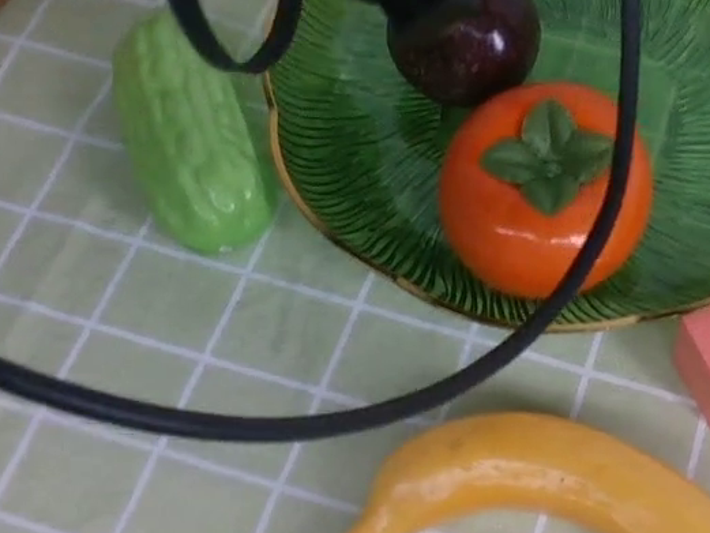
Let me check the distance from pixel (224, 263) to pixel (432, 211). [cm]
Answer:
8.8cm
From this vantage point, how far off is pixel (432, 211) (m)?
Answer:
0.521m
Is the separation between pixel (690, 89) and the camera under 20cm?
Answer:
No
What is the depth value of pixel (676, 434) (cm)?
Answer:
46.4cm
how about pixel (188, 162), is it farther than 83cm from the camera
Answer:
No
